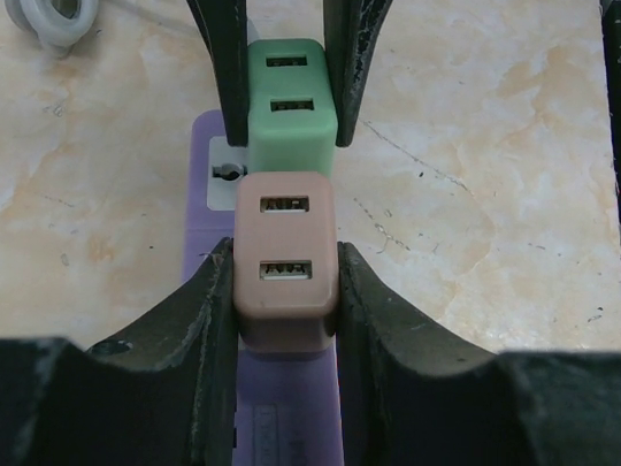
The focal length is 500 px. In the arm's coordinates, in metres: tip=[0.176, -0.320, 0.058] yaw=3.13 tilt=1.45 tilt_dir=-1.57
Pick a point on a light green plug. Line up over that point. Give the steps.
Light green plug: pixel (292, 121)
Where the gripper would land: (288, 254)
Offset right in the image ~ 0.004 m
Offset up in the image ~ 0.027 m
Image right, in the arm's axes = (cos(yaw), sin(yaw)) = (cos(3.13), sin(3.13)) = (-1.000, 0.012)
Image up, in the arm's axes = (-sin(yaw), cos(yaw)) = (-0.012, -1.000)
Move = offset right * image right + offset up * image up = 0.004 * (-1.000, 0.012) + 0.027 * (-0.012, -1.000) = (-0.004, -0.027) m
New position = tip + move = (0.176, -0.320) + (-0.004, -0.027) = (0.172, -0.347) m
Distance to move = sqrt((-0.004)**2 + (-0.027)**2) = 0.027 m
Lined up before moving (within 0.02 m)? 0.027 >= 0.02, so no
